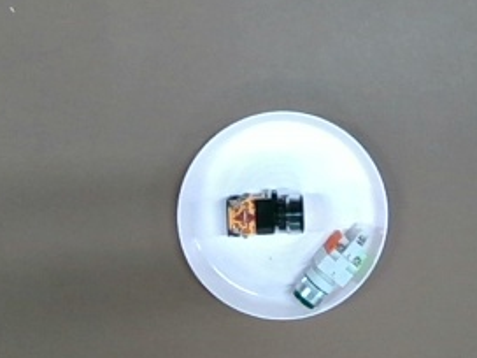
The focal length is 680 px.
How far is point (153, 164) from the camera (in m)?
0.606
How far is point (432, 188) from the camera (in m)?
0.616
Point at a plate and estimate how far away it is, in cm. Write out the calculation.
Pixel: (291, 151)
Endpoints: (177, 214), (386, 214)
Size in the image = 386 - 177 = 209 px
Physical size ≈ 18.5 cm
Depth = focal length × physical size / size in the image = 680 × 18.5 / 209 = 60.2 cm
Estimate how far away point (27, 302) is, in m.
0.610
